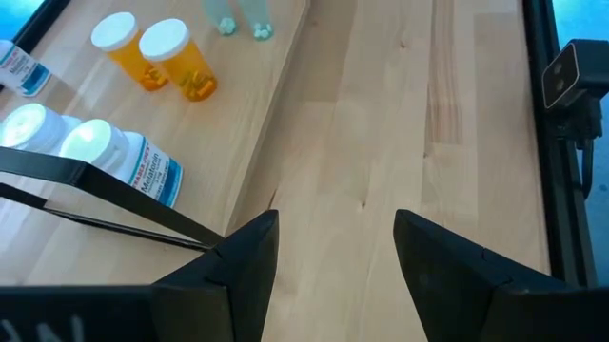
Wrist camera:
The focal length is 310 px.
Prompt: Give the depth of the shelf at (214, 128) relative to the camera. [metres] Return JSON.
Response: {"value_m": 0.296}

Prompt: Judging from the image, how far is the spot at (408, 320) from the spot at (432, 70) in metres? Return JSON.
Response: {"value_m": 0.253}

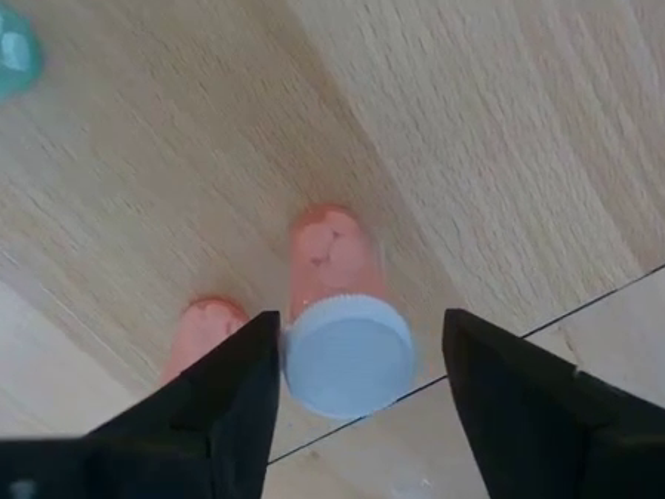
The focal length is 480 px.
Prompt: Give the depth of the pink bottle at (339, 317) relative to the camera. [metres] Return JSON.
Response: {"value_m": 0.091}

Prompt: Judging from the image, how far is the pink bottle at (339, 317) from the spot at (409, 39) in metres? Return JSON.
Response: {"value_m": 0.077}

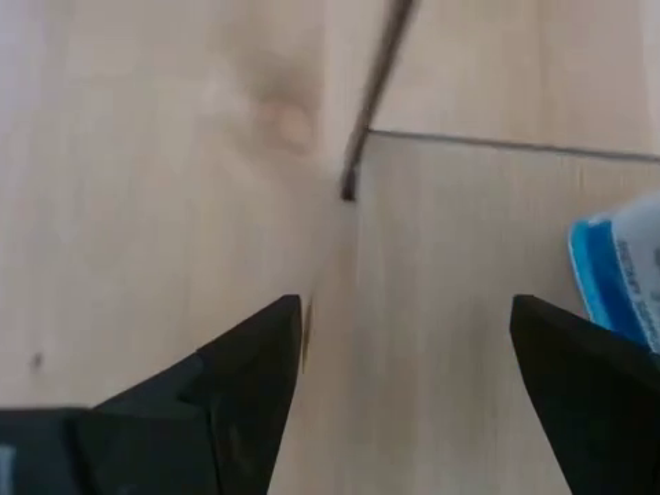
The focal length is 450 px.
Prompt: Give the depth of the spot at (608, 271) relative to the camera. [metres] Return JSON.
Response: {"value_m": 0.095}

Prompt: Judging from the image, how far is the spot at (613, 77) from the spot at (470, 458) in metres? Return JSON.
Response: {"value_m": 0.171}

